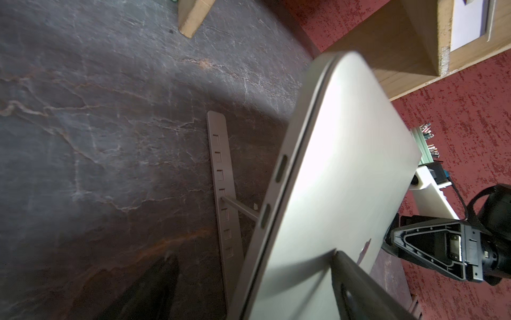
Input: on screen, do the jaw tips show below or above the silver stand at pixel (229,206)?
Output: below
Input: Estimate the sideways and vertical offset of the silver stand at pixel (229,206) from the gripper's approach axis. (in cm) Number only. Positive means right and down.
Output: (-2.3, 2.6)
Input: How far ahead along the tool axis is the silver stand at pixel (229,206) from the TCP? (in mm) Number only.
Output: 71
